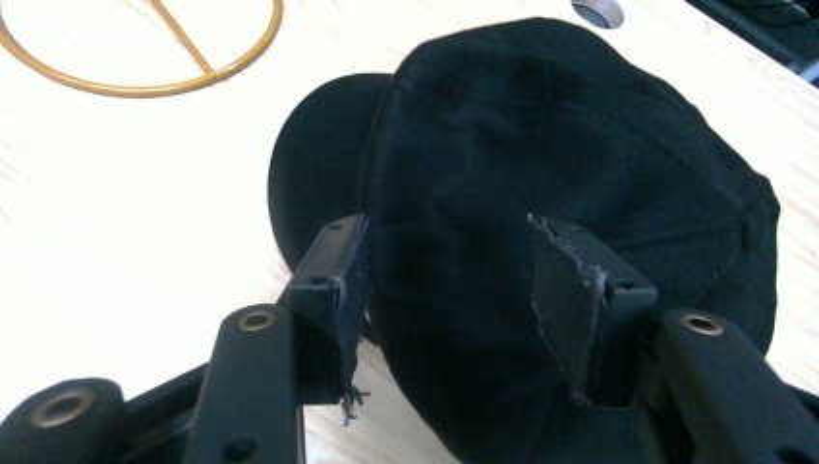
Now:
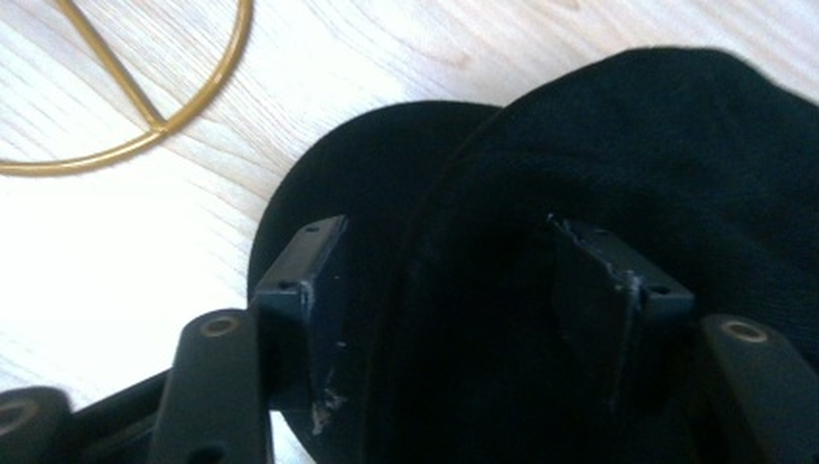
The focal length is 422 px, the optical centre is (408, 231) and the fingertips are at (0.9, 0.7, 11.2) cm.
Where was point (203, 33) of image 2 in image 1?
[249, 22]
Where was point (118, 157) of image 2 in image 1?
[179, 89]
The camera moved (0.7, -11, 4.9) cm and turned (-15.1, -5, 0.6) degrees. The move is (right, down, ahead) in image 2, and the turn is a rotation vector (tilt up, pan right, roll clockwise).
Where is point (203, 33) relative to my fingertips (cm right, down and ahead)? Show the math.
In image 1: (249, 22)
Lens distortion: small
Without the rotation = (249, 22) rotated by (15.1, 5, -0.6) degrees = (261, -129)
Shift in y = -129 − 33 = -162 px
Pixels from centre = -129 − 231 = -360 px
Depth = (focal length × move down − pixels from centre × move ahead) ÷ shift = (422 × (-11) − (-360) × 4.9) ÷ (-162) = (-4642 − (-1764)) ÷ (-162) = -2878 ÷ (-162) = 17.8 cm
Right of the camera ≈ -8.8 cm
Down from the camera ≈ -8.4 cm
From the fingertips = (right, down, depth) − fingertips = (-8.8, -8.4, 17.8) − (0.9, 0.7, 11.2) = (-9.7, -9.1, 6.6) cm
Between the fingers? no
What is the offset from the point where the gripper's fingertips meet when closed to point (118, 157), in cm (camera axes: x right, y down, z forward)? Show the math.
In image 1: (179, 89)
Lens distortion: small
Without the rotation = (179, 89) rotated by (15.1, 5, -0.6) degrees = (196, -37)
Shift in y = -37 − 157 = -194 px
Pixels from centre = -37 − 231 = -268 px
Depth = (focal length × move down − pixels from centre × move ahead) ÷ shift = (422 × (-11) − (-268) × 4.9) ÷ (-194) = (-4642 − (-1313.2)) ÷ (-194) = -3328.8 ÷ (-194) = 17.2 cm
Right of the camera ≈ -12.0 cm
Down from the camera ≈ -3.1 cm
From the fingertips = (right, down, depth) − fingertips = (-12.0, -3.1, 17.2) − (0.9, 0.7, 11.2) = (-12.9, -3.8, 6.0) cm
Between the fingers? no
